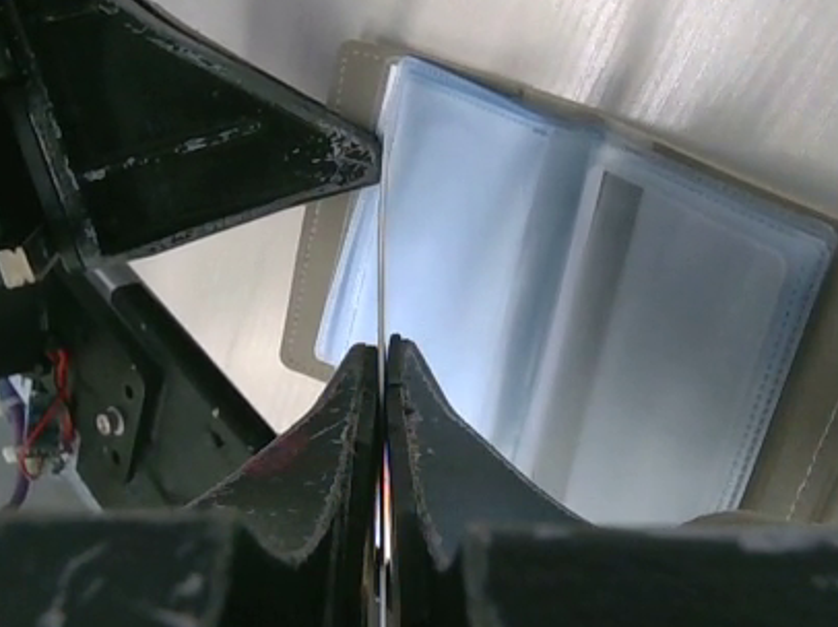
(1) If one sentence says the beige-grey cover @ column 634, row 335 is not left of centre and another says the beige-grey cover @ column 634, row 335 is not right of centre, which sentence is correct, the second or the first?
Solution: The first
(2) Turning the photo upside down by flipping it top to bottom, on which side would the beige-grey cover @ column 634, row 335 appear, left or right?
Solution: Right
